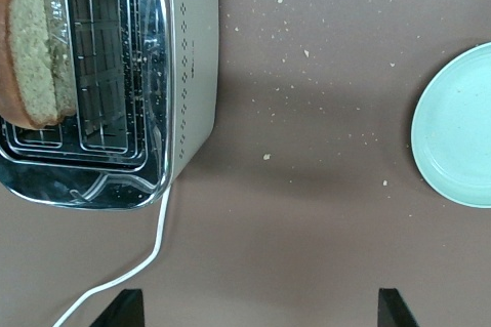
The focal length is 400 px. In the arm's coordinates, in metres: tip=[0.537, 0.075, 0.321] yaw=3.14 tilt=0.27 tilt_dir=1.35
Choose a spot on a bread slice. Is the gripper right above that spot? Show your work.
Bread slice: at (25, 49)
Spot straight below the gripper: (294, 103)
Offset right in the picture ≈ -0.161 m
Offset up in the picture ≈ 0.090 m
Picture right, in the arm's axes = (cos(yaw), sin(yaw)) = (cos(3.14), sin(3.14)) = (-1.000, 0.002)
Picture up, in the arm's axes = (-sin(yaw), cos(yaw)) = (-0.002, -1.000)
Move = offset right · picture right + offset up · picture up = -0.161 · (-1.000, 0.002) + 0.090 · (-0.002, -1.000) = (0.161, -0.090) m
Goal = tip + move = (0.537, 0.075) + (0.161, -0.090) = (0.698, -0.015) m
Distance to move = √(0.161² + (-0.090)²) = 0.184 m
Lined up (within 0.02 m)? 0.184 ≥ 0.02, so no
